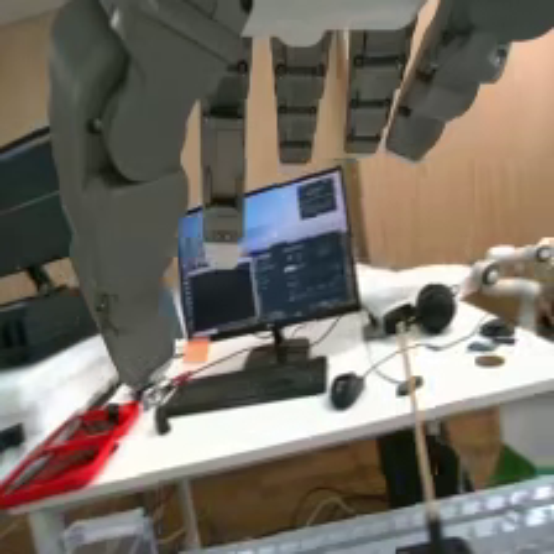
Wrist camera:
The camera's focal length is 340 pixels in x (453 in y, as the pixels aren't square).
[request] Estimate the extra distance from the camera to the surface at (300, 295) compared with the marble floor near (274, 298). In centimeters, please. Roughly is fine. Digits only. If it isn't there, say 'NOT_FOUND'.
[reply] NOT_FOUND
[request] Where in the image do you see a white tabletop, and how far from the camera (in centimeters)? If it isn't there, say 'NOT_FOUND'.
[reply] (248, 436), 70 cm
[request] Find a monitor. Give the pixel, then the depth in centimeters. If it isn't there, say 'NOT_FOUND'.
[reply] (278, 253), 101 cm
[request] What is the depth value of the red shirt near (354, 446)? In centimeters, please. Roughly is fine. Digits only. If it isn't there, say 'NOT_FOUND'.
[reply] NOT_FOUND
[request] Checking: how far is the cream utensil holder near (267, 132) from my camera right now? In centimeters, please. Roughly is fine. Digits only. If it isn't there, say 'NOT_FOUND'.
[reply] NOT_FOUND
